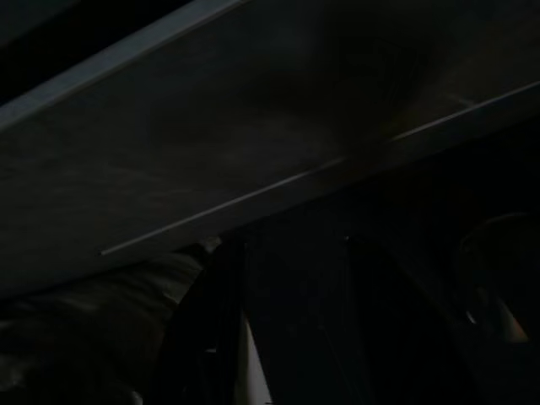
[request] Work out how far the point at (277,73) is from the camera's viewpoint.
[a] 86 millimeters
[b] 124 millimeters
[reply] b
[request] At what distance from the camera does the point at (132,318) appear?
[a] 324 millimeters
[b] 210 millimeters
[c] 500 millimeters
[reply] c
[request] Say how far the point at (132,318) is from the point at (243,116).
[a] 705 millimeters
[b] 449 millimeters
[reply] b
